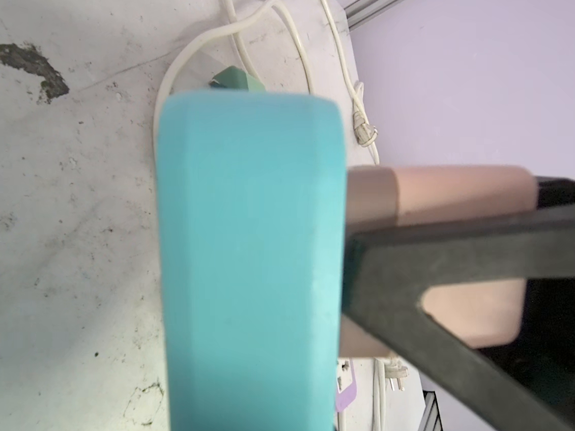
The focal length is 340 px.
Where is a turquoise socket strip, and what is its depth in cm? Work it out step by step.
Location: (252, 151)
Edges: (164, 320), (339, 320)
Size in the image = 339 - 164 = 175 px
Actual size ≈ 2.9 cm
Depth = focal length · actual size / size in the image = 340 · 2.9 / 175 = 5.6 cm
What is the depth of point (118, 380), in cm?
17.7
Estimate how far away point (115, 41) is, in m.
0.211
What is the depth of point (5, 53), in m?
0.160
